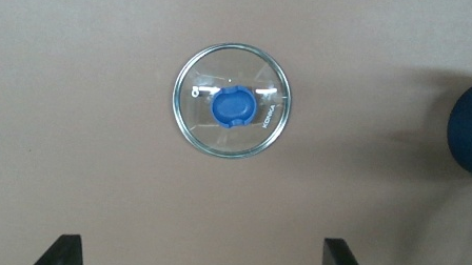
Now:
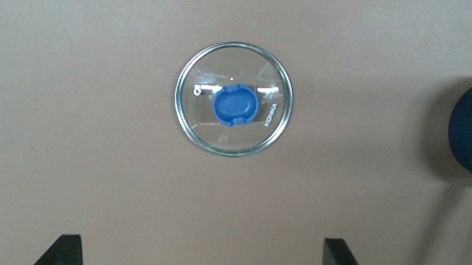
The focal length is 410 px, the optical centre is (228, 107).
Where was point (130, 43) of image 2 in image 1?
[127, 45]
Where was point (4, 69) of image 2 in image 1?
[2, 72]
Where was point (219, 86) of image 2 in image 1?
[217, 88]
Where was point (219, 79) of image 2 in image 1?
[217, 80]
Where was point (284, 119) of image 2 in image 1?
[283, 120]
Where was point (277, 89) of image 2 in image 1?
[275, 91]
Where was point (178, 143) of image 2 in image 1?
[176, 145]
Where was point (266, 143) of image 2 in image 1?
[264, 144]
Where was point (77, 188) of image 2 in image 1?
[75, 191]
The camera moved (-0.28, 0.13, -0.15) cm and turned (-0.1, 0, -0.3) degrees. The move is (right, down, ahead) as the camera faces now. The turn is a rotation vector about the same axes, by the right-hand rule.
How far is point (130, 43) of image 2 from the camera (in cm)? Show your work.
Match in image 1: (127, 45)
Lens distortion: small
With the camera's turn undone = (127, 45) rotated by (0.1, 0, 0.3) degrees = (127, 44)
Shift in x = 127 - 130 = -3 px, too small to triangulate
Depth ≈ 59.7 cm
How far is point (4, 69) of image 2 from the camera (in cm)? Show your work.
Match in image 1: (2, 72)
Lens distortion: small
With the camera's turn undone = (2, 72) rotated by (0.1, 0, 0.3) degrees = (2, 70)
Shift in x = 2 - 4 = -2 px, too small to triangulate
Depth ≈ 59.8 cm
